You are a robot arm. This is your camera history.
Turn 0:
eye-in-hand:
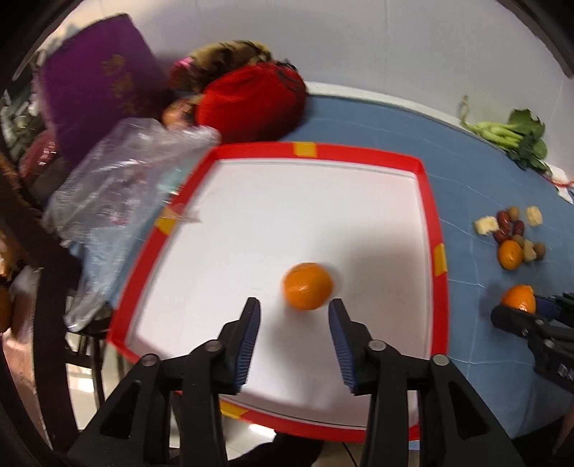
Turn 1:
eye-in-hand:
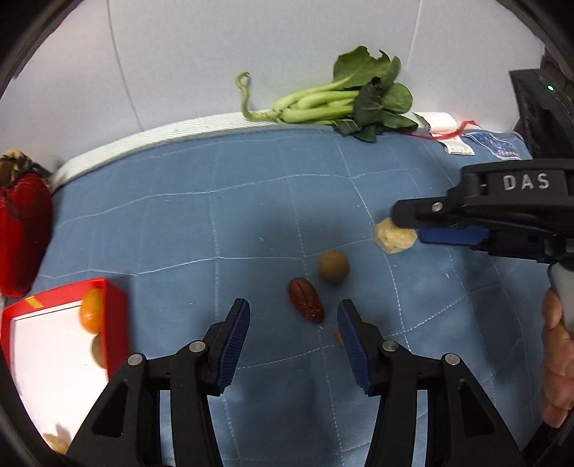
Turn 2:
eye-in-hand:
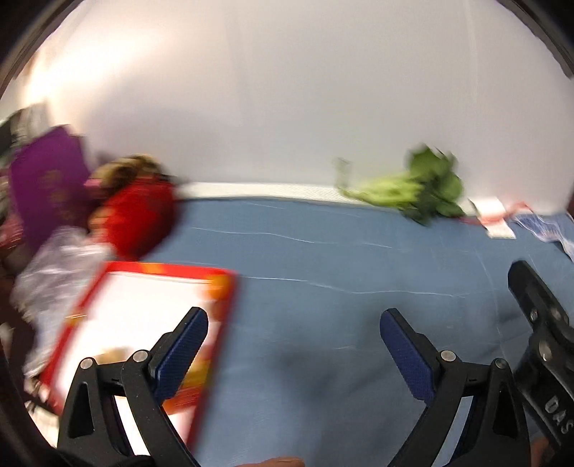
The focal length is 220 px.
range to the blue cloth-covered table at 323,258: 270 mm
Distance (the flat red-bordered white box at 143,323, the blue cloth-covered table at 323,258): 243 mm
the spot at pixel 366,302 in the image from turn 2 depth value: 220 mm
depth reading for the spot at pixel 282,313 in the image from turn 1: 138 mm
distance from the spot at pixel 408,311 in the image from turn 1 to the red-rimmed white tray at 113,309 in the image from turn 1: 211 mm
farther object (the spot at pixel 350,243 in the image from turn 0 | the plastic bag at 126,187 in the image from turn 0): the plastic bag at 126,187 in the image from turn 0
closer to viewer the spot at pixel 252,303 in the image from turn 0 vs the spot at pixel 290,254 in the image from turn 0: the spot at pixel 252,303 in the image from turn 0
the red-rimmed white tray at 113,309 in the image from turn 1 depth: 111 mm
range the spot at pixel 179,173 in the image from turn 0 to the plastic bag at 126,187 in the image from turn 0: 86 mm
